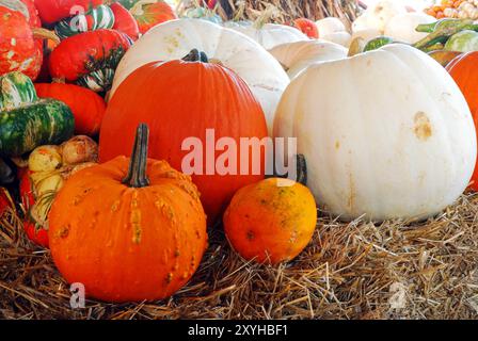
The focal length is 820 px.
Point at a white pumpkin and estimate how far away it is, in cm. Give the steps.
Position in the image: (214, 49)
Opposite edges: (138, 41), (287, 77)
Size in the image = √((287 − 138)² + (77 − 41)²) = 153 px
True size ≈ 29.7 cm
Depth = focal length × true size ÷ size in the image = 820 × 29.7 ÷ 153 = 159.2 cm
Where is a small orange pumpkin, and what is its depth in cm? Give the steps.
Position in the image: (128, 227)
Opposite edges: (51, 253), (198, 204)
Size in the image = √((198 − 51)² + (253 − 204)²) = 155 px
True size ≈ 21.4 cm
Depth = focal length × true size ÷ size in the image = 820 × 21.4 ÷ 155 = 113.2 cm
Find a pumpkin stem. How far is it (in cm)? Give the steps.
Position in the image: (139, 160)
Opposite edges: (134, 188), (143, 124)
Size in the image = √((143 − 134)² + (188 − 124)²) = 65 px
True size ≈ 9.0 cm
Depth = focal length × true size ÷ size in the image = 820 × 9.0 ÷ 65 = 113.5 cm
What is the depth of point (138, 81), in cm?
137.1
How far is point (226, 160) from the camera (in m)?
1.340
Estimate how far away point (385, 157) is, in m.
1.360
